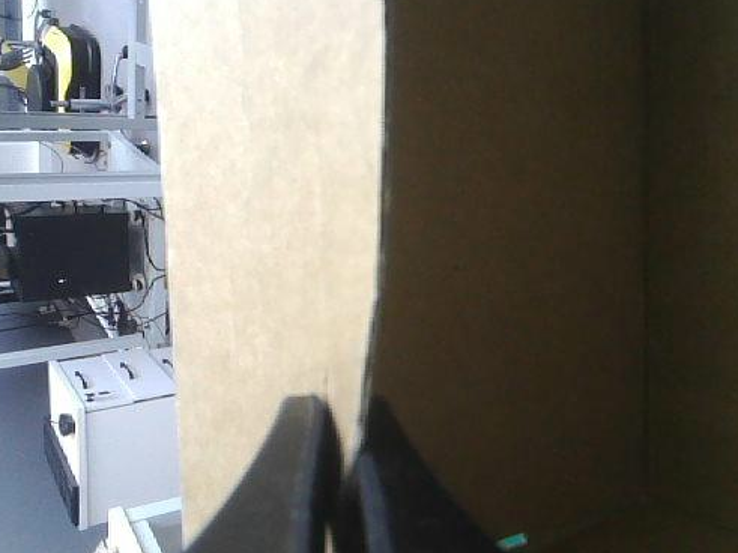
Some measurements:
In the real scene, the surface at x=487, y=547 and the surface at x=72, y=439 are separated by 30.9 in, point to point.
Along the camera's viewing axis, the surface at x=684, y=126 is 9.6 in out.
From the viewpoint of this photo, the surface at x=393, y=421 is 4.2 in away.
